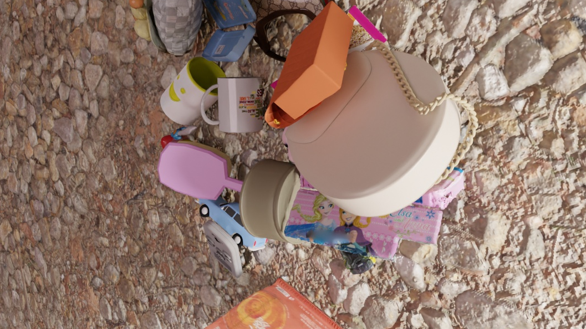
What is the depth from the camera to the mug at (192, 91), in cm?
92.7
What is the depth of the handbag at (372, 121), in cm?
65.5
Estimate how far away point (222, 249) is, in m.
0.91
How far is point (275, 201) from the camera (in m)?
0.76
